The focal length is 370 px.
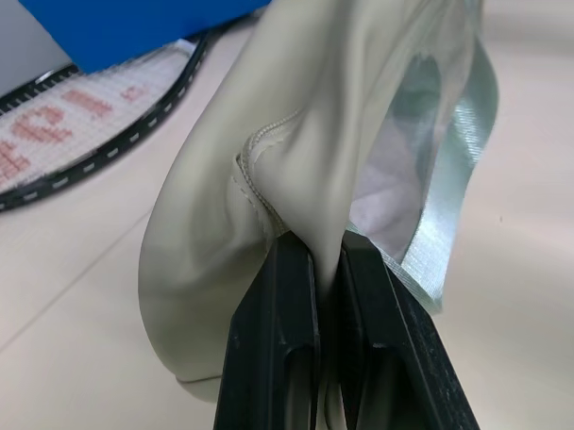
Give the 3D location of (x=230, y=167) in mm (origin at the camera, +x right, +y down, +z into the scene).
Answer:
(-14, -12, 96)

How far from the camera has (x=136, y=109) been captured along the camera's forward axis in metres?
0.41

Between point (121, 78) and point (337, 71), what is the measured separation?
0.45 meters

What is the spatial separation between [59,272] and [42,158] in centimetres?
15.6

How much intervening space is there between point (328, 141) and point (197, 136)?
1.58 inches

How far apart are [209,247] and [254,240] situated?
11mm

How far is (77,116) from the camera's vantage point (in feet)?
1.37

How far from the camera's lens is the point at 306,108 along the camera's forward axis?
0.10 metres

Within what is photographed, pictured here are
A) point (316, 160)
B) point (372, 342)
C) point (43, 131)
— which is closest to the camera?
point (372, 342)

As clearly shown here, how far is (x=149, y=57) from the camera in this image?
48.3 cm

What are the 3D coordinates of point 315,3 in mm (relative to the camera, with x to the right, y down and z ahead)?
(8, -60, 104)

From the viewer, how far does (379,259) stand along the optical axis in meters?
0.07

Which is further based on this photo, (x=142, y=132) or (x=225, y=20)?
(x=225, y=20)

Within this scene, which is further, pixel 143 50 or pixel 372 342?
pixel 143 50

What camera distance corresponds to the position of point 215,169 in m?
0.10

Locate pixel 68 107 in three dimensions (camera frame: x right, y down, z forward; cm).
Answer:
(-25.8, -12.8, 43.5)

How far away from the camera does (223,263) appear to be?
0.297 feet

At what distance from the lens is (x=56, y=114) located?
42.8cm

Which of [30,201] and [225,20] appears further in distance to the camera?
[225,20]

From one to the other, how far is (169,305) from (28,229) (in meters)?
0.30

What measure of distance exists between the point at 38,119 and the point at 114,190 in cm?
18.1

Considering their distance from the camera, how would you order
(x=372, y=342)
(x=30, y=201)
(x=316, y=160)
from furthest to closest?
(x=30, y=201) → (x=316, y=160) → (x=372, y=342)

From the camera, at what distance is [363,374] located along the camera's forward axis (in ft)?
0.20
